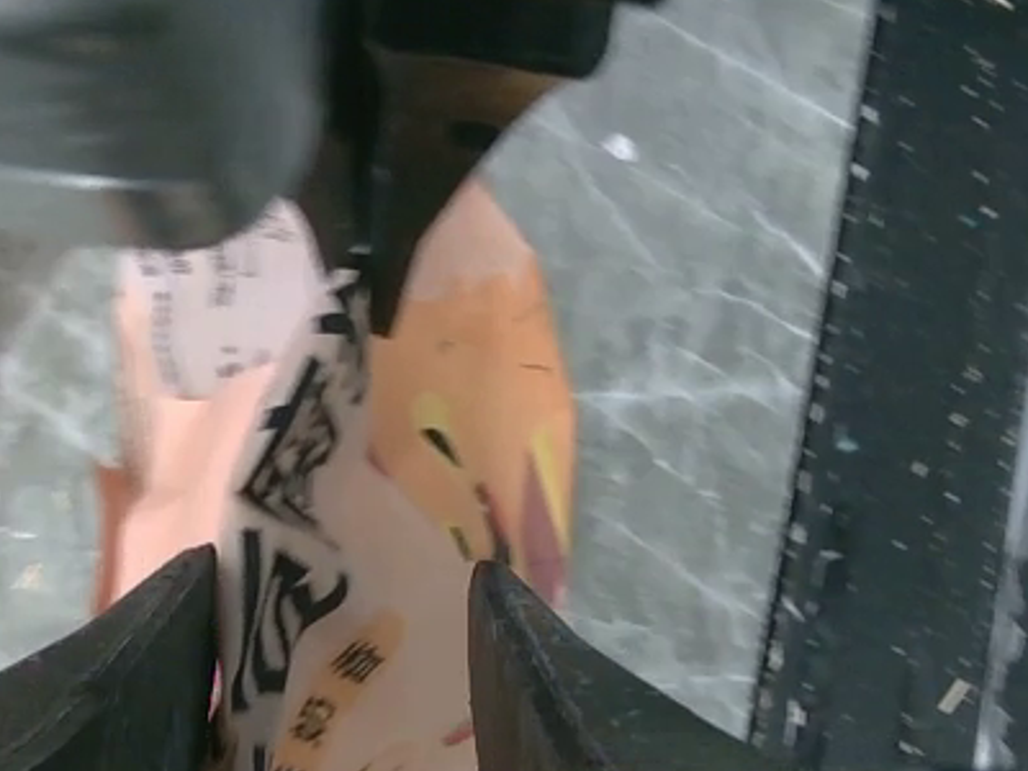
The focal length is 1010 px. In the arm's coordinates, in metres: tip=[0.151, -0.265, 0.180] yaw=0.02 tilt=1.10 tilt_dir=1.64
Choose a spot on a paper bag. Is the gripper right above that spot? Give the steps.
Paper bag: at (350, 466)
Spot straight below the gripper: (362, 593)
Gap right in the picture ~ -0.004 m
Gap up in the picture ~ 0.023 m
Picture right, in the arm's axes = (cos(yaw), sin(yaw)) = (cos(0.02), sin(0.02)) = (1.000, 0.020)
Picture up, in the arm's axes = (-sin(yaw), cos(yaw)) = (-0.020, 1.000)
Move = gap right * picture right + gap up * picture up = -0.004 * (1.000, 0.020) + 0.023 * (-0.020, 1.000) = (-0.004, 0.023) m
Target = tip + move = (0.151, -0.265) + (-0.004, 0.023) = (0.147, -0.242) m
Distance to move = sqrt((-0.004)**2 + 0.023**2) = 0.023 m
Lined up (within 0.02 m)? 0.023 >= 0.02, so no
